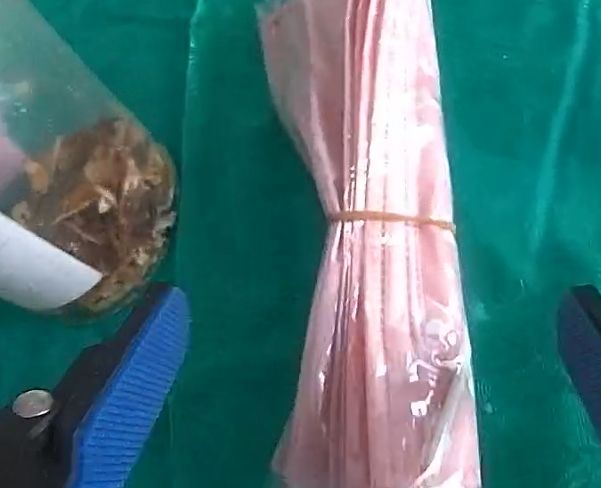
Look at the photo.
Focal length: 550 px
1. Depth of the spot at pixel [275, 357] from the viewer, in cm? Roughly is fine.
16 centimeters, roughly.
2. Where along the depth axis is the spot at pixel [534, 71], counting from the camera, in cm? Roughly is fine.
Around 16 centimeters.
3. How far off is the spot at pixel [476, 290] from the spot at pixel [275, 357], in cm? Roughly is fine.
Roughly 6 centimeters in a straight line.
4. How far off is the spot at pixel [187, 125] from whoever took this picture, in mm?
It's roughly 200 millimeters from the lens.
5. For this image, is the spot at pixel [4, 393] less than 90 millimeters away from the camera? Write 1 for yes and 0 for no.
0
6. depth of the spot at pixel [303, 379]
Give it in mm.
I'd estimate 124 millimeters.
